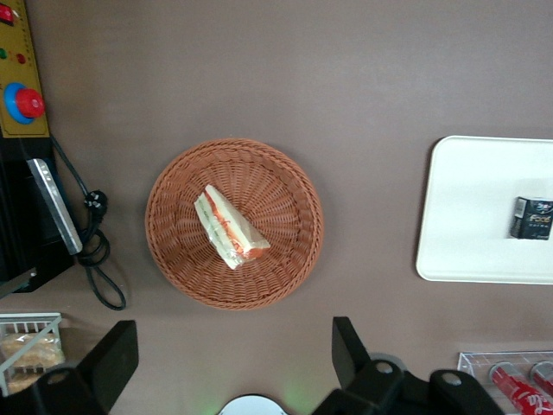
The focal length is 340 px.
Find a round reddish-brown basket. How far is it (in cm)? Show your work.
Pixel: (173, 251)
Opposite edges: (145, 224), (323, 224)
Apparent size = 323 − 145 = 178 px
True size ≈ 29.3 cm
Depth = focal length × true size ÷ apparent size = 340 × 29.3 ÷ 178 = 56.0 cm
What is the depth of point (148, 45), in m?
0.540
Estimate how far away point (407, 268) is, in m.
0.629
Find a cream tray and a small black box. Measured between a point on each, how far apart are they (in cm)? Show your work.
Cream tray: pixel (467, 225), depth ≈ 60.7 cm
Small black box: pixel (530, 218), depth ≈ 57.5 cm
Difference in the image plane ≈ 9.2 cm
Depth difference = 60.7 − 57.5 = 3.2 cm
Total distance = √(difference in the image plane² + depth difference²) = √(9.2² + 3.2²) = 9.7 cm
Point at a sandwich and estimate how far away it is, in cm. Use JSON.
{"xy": [230, 227], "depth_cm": 50.8}
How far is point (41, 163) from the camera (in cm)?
48.3
